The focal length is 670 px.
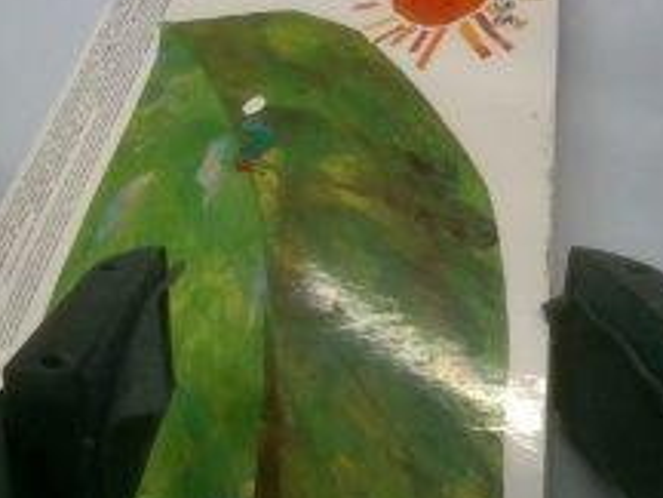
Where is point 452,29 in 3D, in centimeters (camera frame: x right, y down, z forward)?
(2.7, -4.9, 14.8)

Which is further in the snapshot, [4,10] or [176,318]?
[4,10]

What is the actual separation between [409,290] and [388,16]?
0.277 ft

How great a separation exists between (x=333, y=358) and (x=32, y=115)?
0.497 feet

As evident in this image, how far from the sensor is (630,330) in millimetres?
79

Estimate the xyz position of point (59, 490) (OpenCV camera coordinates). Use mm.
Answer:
(-27, 24, 66)

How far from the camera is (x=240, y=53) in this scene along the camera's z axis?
0.169 m

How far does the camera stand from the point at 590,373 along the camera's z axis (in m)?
0.084

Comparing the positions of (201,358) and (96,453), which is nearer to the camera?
(96,453)

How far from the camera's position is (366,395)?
0.093 metres

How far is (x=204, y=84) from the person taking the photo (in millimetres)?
167

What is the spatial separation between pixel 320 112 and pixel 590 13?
64mm

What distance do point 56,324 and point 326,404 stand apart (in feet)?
0.127

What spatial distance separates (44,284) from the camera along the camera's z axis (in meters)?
0.144

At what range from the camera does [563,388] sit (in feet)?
0.295

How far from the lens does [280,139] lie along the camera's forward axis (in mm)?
137

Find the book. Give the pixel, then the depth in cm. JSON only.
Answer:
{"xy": [345, 262], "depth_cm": 10.5}

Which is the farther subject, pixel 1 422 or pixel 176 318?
pixel 176 318
